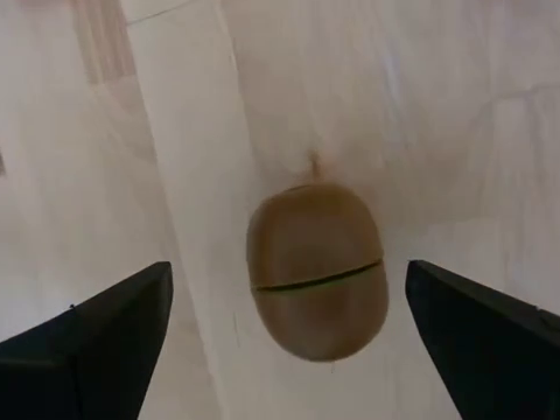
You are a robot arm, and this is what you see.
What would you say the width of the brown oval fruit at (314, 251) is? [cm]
Around 4.8 cm, I'd say.
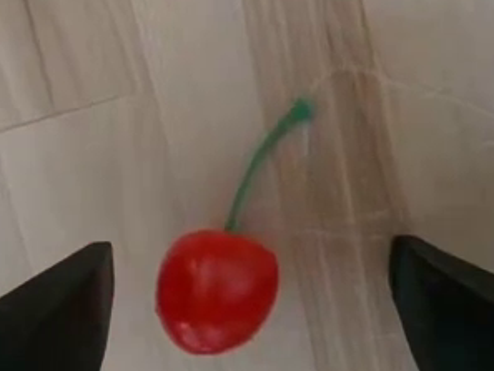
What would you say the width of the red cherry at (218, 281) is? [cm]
Around 2.2 cm, I'd say.
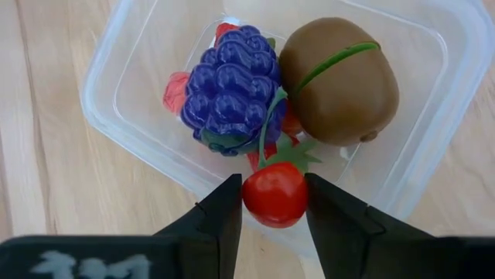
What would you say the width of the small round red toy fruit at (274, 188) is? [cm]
Around 2.4 cm, I'd say.
